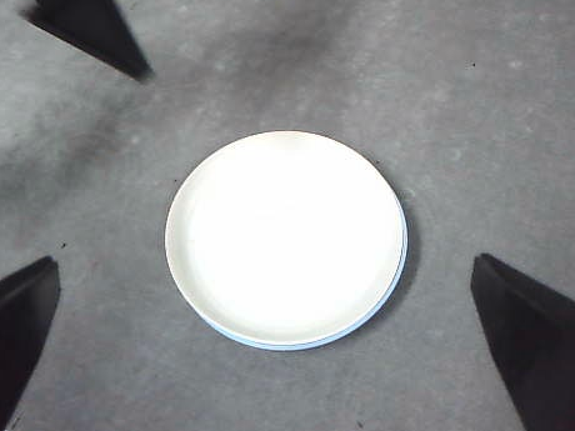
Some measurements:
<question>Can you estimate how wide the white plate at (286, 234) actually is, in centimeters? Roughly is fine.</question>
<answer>I'd say 20 cm.</answer>
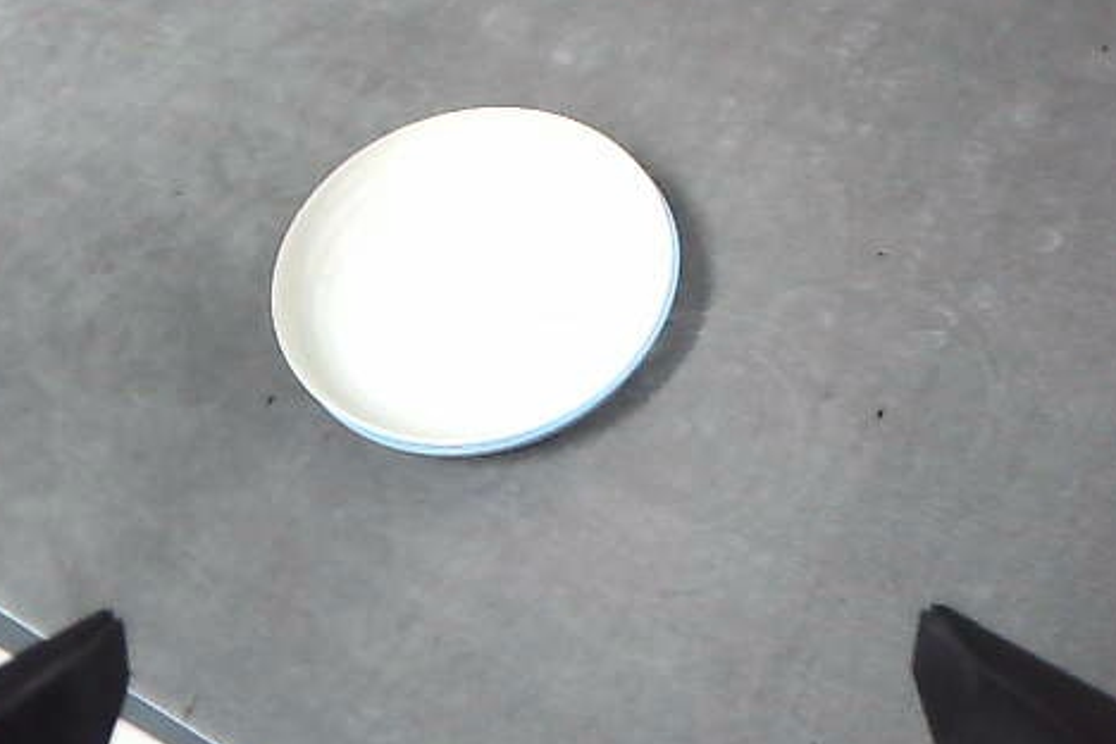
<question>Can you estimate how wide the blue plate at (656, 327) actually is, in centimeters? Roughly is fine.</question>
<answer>I'd say 20 cm.</answer>
